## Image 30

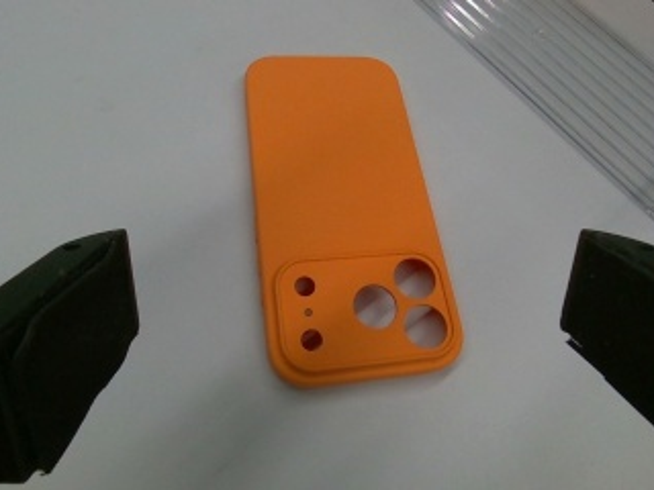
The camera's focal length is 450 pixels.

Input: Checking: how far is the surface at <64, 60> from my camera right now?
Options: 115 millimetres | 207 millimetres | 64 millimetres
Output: 207 millimetres
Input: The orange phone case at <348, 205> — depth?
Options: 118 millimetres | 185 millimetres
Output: 185 millimetres
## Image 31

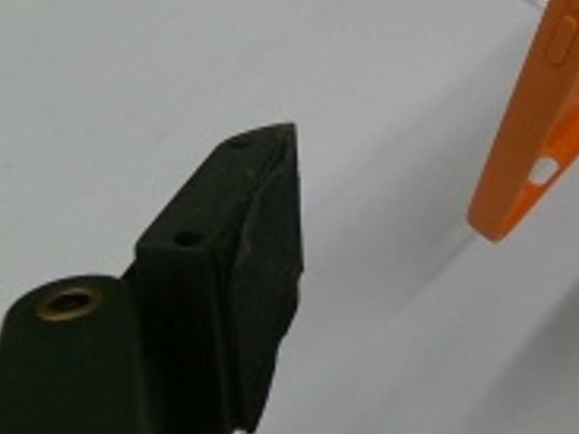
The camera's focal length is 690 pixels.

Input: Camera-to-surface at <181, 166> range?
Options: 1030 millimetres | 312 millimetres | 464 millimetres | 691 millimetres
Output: 312 millimetres
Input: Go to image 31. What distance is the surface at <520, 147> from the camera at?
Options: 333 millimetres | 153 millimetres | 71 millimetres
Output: 153 millimetres
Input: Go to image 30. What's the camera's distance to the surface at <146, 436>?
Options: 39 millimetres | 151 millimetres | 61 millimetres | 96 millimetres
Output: 151 millimetres
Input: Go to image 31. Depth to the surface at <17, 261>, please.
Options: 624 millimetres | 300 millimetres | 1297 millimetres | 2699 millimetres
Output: 300 millimetres
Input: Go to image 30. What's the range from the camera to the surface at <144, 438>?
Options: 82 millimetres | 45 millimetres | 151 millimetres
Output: 151 millimetres
